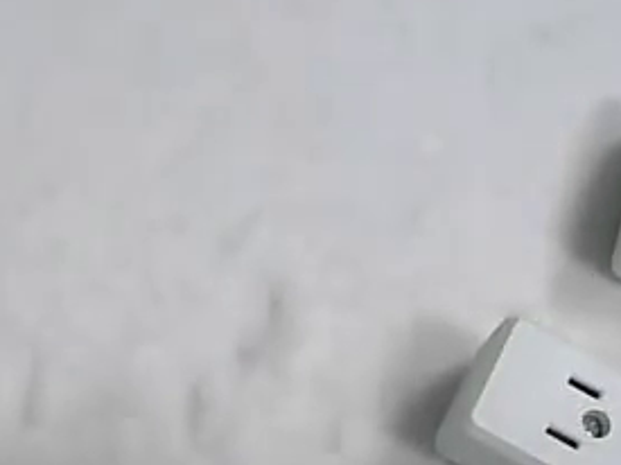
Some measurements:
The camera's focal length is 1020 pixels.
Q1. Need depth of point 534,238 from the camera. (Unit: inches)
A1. 9.9in

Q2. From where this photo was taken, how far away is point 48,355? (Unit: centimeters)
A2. 22.1cm

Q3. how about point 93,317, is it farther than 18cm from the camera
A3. yes

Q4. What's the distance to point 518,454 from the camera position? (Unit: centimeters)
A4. 20.3cm

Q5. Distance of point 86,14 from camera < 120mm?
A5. no

